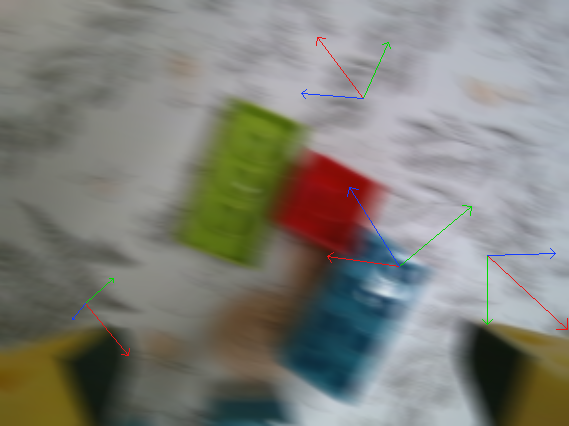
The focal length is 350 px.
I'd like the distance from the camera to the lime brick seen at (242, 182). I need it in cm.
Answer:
14.3
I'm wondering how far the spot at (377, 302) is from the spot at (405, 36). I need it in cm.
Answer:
13.1
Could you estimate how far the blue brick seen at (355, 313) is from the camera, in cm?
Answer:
13.5
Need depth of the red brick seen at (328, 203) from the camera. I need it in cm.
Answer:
13.7
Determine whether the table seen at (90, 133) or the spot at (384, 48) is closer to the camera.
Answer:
table seen at (90, 133)
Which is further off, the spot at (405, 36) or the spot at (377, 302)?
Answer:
spot at (405, 36)
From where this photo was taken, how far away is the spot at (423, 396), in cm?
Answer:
15.5
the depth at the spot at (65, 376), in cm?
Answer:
7.0
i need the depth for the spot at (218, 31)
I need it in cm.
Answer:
15.7
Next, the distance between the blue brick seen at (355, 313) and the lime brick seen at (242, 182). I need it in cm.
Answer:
6.9
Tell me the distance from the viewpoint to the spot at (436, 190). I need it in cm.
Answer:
16.6
